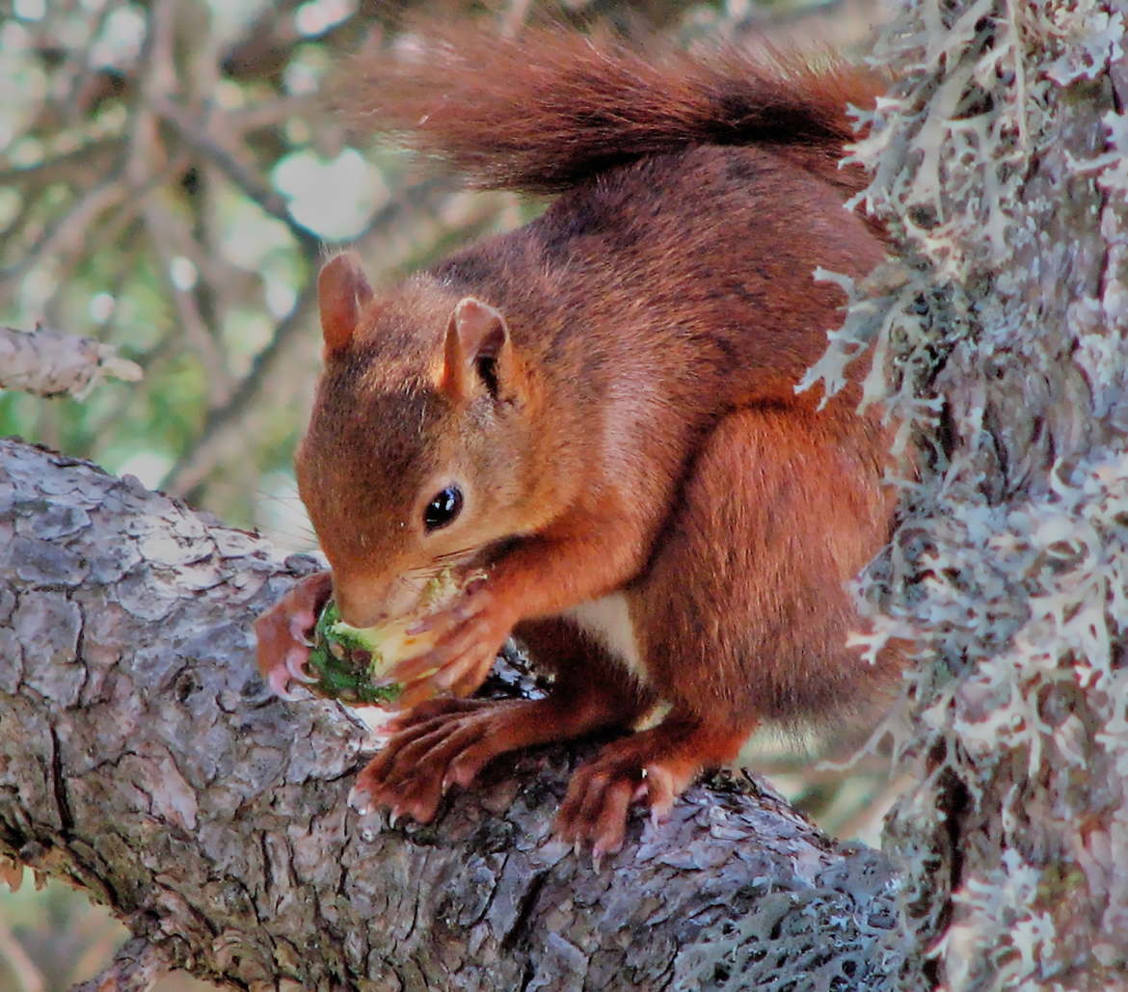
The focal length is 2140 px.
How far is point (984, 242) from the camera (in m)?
0.328
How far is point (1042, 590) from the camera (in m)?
0.322
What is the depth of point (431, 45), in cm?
53.1
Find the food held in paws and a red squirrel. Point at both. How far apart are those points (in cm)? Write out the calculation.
Food held in paws: at (373, 648), depth ≈ 45.4 cm
Red squirrel: at (605, 417), depth ≈ 48.5 cm
Offset across the image ≈ 7.1 cm
Depth offset = 48.5 - 45.4 = 3.1 cm
Distance = sqrt(offset across the image^2 + depth offset^2) = sqrt(7.1^2 + 3.1^2) = 7.7 cm
